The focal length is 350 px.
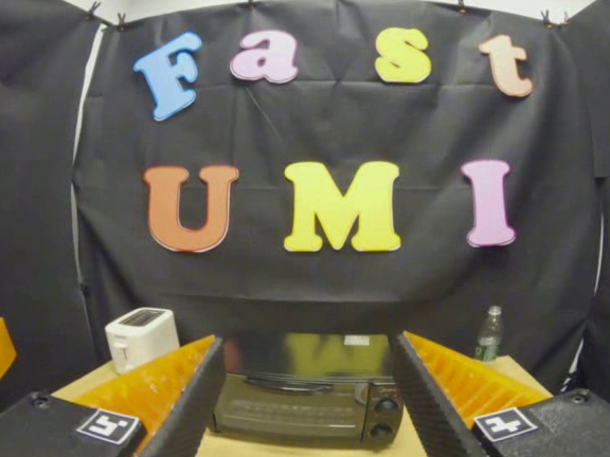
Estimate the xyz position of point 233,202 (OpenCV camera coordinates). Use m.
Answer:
(-0.220, -0.089, 1.032)

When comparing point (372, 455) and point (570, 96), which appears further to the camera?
point (570, 96)

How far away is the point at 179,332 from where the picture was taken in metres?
1.02

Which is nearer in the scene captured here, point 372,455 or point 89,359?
point 372,455

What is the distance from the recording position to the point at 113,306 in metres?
0.98

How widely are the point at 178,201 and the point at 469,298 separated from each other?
99.8cm

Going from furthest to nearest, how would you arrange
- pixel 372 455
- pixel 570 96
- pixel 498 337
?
pixel 570 96
pixel 498 337
pixel 372 455

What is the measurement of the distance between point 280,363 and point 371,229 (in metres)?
0.59

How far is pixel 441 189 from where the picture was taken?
3.326 feet

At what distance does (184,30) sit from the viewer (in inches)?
39.99

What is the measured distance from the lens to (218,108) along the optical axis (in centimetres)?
103.0

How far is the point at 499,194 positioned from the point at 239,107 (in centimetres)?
90.2

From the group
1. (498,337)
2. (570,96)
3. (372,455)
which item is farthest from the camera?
(570,96)

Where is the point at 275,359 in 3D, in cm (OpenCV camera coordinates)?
(-5.2, 27.1, 57.9)

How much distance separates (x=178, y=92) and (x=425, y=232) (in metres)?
0.97

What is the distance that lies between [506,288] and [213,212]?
0.99 meters

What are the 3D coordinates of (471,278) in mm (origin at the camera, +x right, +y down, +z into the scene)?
(528, 187, 981)

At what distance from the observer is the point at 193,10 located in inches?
39.59

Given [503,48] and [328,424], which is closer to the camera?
[328,424]

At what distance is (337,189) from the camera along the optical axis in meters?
1.04

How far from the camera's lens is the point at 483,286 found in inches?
38.31

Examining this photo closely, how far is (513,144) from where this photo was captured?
96.0 cm

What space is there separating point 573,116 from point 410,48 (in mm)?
688
